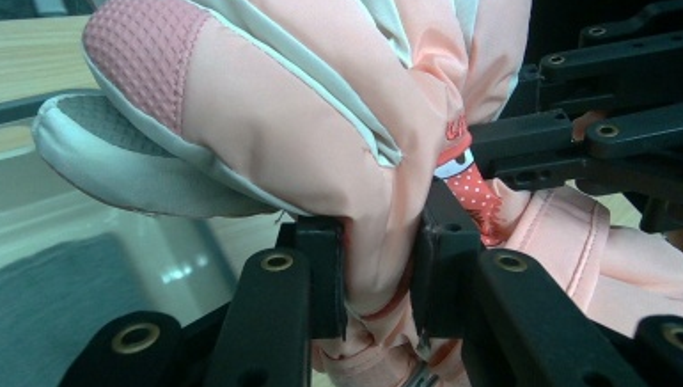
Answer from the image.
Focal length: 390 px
What's the range from the camera to the spot at pixel [298, 112]? No need to be exact. 7 cm
What's the range from the camera to the spot at pixel [426, 41]? No need to be exact. 8 cm
What's the range from the camera to the spot at pixel [125, 181]? No need to be exact. 8 cm
What's the range from the camera to the spot at pixel [320, 66]? No need to be exact. 7 cm
